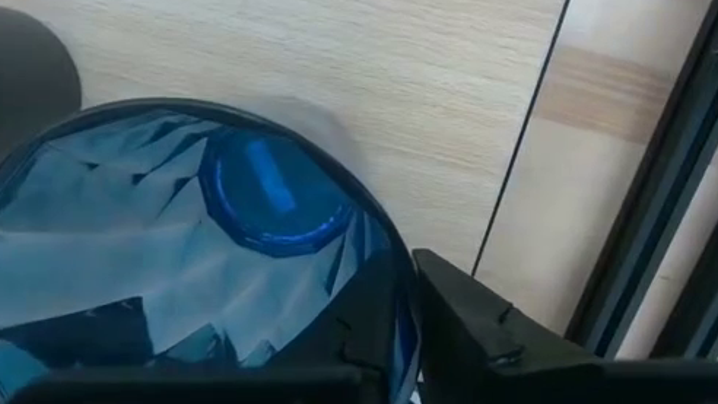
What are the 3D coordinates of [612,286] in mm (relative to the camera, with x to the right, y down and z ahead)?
(132, 44, 248)

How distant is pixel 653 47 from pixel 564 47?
1.72 inches

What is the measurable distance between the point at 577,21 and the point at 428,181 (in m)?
0.110

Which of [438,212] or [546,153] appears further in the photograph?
[546,153]

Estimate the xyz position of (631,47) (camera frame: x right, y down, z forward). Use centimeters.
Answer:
(13.3, -7.5, 22.7)

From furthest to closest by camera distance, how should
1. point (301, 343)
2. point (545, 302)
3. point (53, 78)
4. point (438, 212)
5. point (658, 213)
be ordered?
point (545, 302), point (658, 213), point (438, 212), point (53, 78), point (301, 343)

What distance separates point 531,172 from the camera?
24.8cm

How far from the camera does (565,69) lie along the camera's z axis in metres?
0.231

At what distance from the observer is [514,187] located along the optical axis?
0.823 feet

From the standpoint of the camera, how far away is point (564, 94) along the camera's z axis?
235 mm

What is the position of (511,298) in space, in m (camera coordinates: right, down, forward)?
(0.087, 0.055, 0.272)

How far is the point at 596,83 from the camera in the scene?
0.233m

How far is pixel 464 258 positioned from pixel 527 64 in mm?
87

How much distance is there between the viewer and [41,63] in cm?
16.4

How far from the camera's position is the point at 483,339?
0.064 meters

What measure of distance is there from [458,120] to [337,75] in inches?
2.08

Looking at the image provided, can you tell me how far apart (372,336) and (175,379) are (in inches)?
1.36

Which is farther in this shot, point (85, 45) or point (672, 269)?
point (672, 269)

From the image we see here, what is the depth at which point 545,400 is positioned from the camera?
0.144 feet

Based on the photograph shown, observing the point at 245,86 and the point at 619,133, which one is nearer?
the point at 245,86

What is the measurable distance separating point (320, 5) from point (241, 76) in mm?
42

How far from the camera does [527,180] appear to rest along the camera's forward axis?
249mm

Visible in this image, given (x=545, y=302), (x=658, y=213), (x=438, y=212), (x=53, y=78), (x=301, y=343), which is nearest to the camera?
(x=301, y=343)
